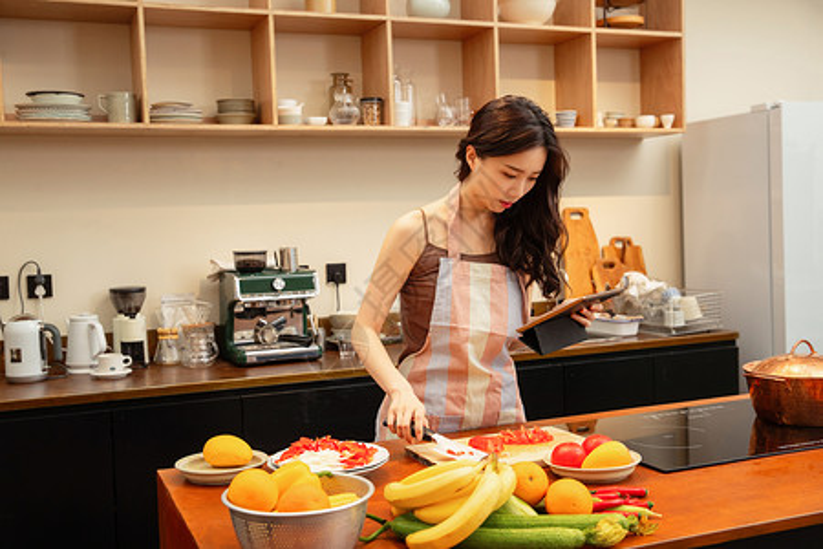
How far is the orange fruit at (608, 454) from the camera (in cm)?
168.2
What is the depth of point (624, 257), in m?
4.395
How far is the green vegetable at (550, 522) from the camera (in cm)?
137.9
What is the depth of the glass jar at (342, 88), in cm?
369.1
